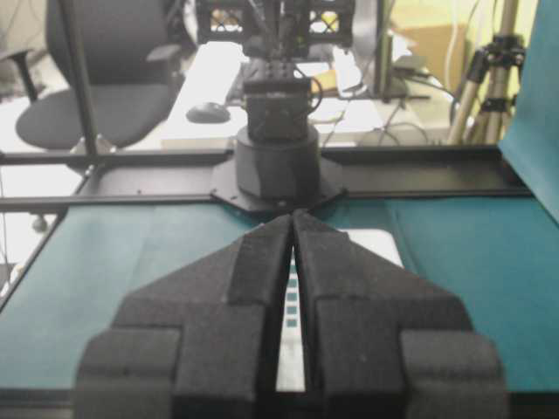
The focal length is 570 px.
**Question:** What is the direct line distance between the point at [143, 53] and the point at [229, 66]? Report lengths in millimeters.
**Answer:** 483 mm

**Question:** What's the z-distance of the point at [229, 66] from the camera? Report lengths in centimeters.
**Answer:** 164.6 cm

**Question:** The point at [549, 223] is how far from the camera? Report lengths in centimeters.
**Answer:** 74.4 cm

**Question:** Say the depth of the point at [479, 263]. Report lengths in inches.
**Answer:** 26.2 in

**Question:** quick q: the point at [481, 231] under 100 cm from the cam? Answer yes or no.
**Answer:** yes

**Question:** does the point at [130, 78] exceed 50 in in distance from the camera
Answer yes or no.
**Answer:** yes

